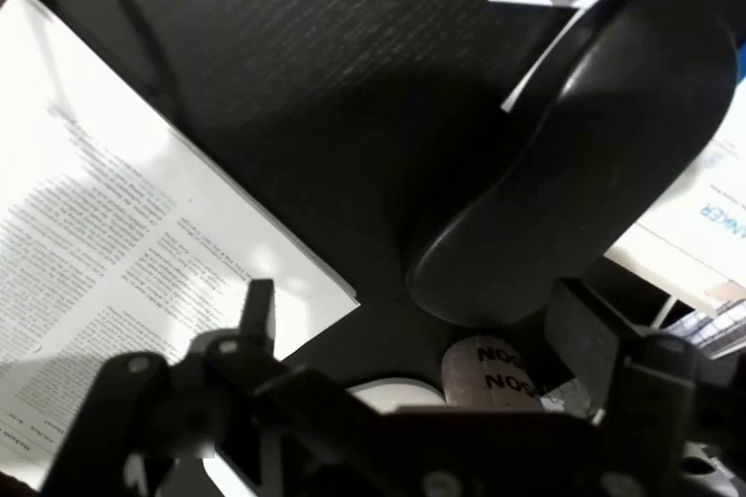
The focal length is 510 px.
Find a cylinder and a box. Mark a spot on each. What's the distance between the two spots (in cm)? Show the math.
Cylinder: at (486, 379), depth ≈ 27.4 cm
Box: at (719, 190), depth ≈ 23.8 cm
Difference in the image plane ≈ 13.8 cm
Depth difference = 27.4 - 23.8 = 3.6 cm
Total distance = √(difference in the image plane² + depth difference²) = √(13.8² + 3.6²) = 14.3 cm
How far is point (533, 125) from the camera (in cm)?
20.9
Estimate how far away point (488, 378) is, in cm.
27.4
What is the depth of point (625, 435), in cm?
8.0
